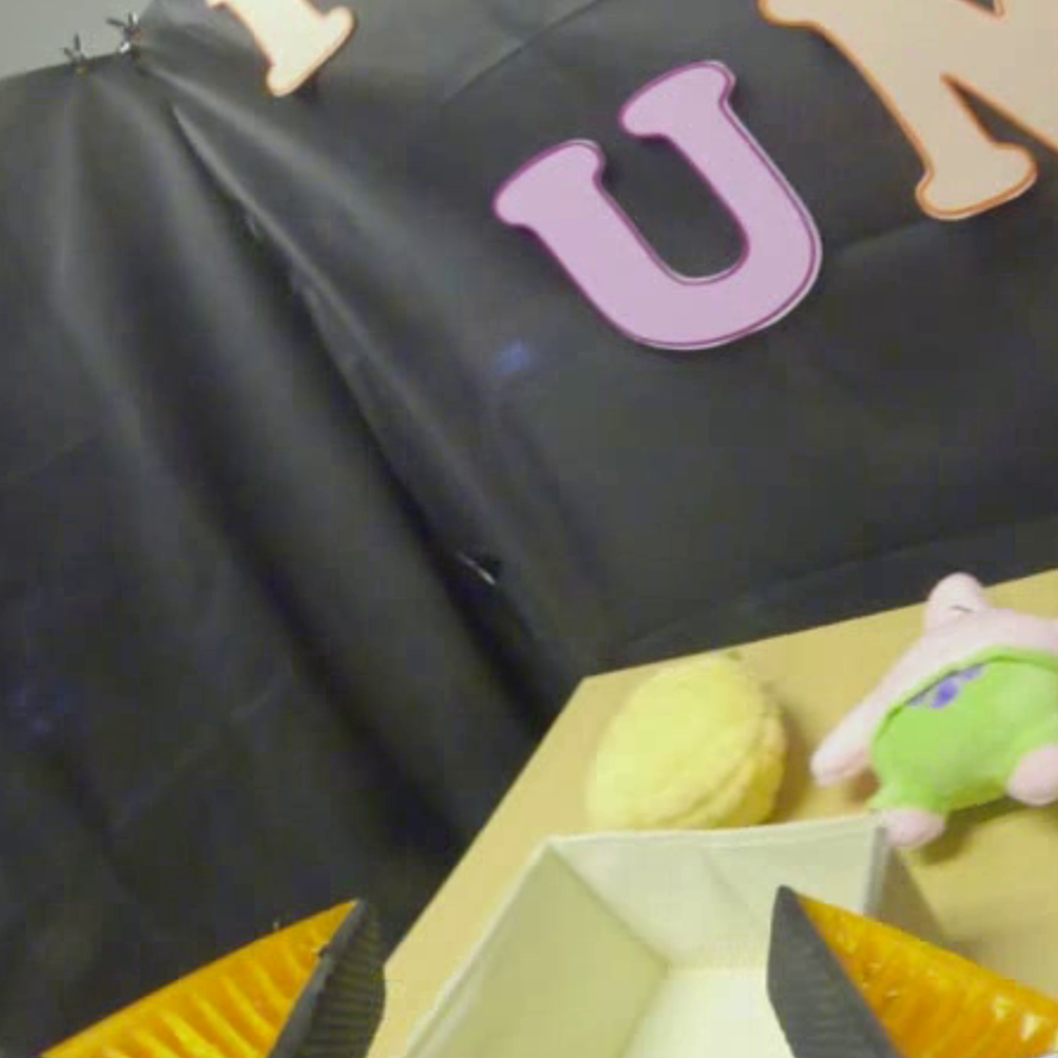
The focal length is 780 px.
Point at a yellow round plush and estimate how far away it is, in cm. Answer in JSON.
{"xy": [690, 745], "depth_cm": 53.5}
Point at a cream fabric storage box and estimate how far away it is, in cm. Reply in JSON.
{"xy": [490, 1056], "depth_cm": 33.0}
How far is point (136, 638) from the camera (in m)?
0.771
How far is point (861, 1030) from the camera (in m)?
0.090
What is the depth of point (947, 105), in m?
0.490
